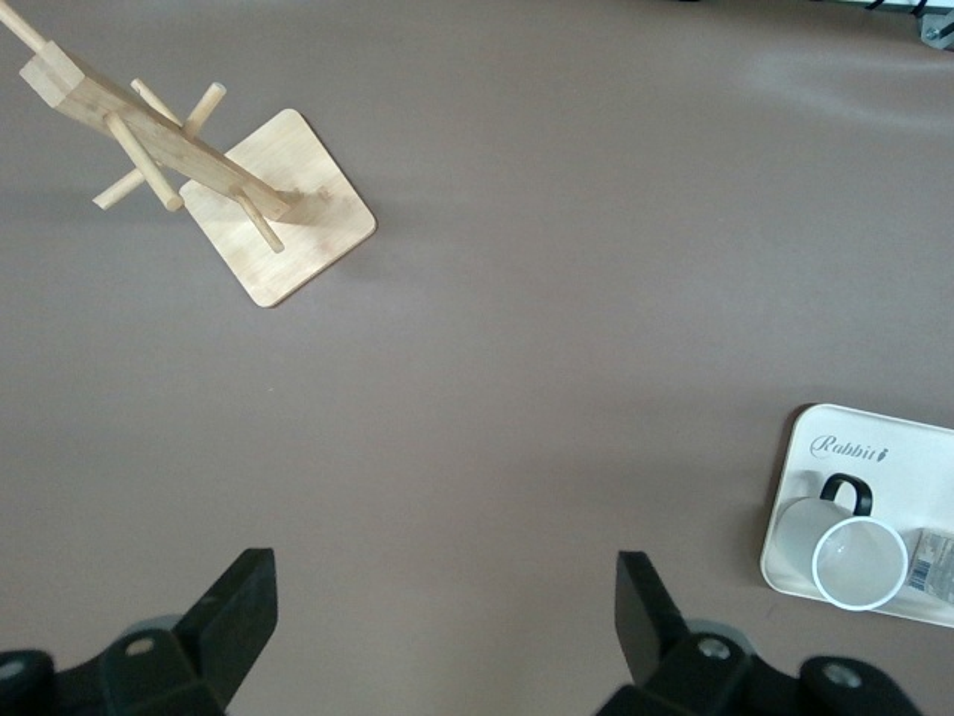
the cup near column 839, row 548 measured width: 9.3 cm
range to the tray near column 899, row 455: 64.9 cm
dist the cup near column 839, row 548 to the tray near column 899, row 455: 12.5 cm
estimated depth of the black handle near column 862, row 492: 58.7 cm
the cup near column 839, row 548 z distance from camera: 64.4 cm
